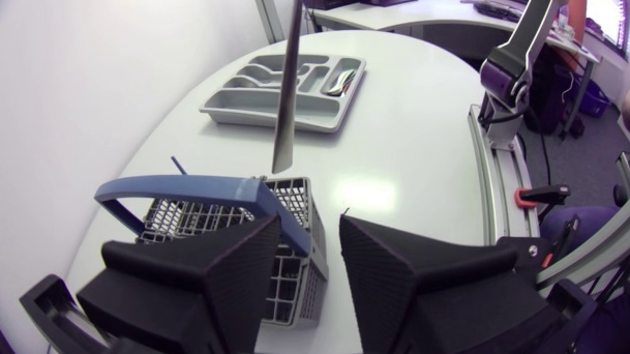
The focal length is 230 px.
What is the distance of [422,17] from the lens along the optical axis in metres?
0.73

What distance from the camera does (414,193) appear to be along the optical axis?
1.172ft

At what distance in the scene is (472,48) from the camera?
5.827ft

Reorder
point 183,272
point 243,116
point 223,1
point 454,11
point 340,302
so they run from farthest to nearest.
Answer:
point 454,11
point 223,1
point 243,116
point 340,302
point 183,272

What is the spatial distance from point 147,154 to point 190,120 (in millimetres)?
171

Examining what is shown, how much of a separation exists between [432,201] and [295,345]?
0.937 ft

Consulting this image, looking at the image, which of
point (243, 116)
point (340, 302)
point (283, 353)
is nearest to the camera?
point (283, 353)

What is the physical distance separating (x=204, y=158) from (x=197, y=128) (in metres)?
0.13

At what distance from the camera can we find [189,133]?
1.846ft

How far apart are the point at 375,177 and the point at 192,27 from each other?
775mm

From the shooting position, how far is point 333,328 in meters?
0.24

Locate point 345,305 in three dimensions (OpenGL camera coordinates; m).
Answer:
(0.041, -0.173, -0.280)

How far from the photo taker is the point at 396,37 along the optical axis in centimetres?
65.1

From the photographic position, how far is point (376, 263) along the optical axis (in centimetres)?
6.3

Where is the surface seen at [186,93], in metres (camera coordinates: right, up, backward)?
(-0.450, 0.285, -0.695)

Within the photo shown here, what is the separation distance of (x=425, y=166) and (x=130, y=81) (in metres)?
0.89

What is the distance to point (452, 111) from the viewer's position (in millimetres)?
437

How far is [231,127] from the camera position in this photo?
0.54m

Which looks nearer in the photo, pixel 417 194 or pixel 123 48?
pixel 417 194

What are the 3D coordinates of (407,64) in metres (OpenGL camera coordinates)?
(0.256, 0.303, -0.556)

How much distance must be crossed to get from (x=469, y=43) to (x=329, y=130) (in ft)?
7.89

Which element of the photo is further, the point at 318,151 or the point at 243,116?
the point at 243,116
